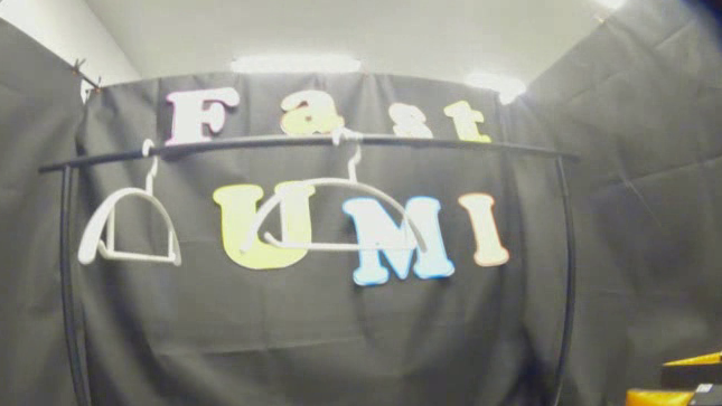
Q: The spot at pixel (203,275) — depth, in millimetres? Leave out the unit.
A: 962
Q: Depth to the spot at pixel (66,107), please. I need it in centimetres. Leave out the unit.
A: 104.3
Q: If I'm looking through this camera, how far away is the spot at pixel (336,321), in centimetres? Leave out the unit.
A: 102.6
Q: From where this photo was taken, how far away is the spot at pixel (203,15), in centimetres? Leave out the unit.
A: 222.9
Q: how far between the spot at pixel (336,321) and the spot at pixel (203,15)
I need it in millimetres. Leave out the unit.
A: 2620
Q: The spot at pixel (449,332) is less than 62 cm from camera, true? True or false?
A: false
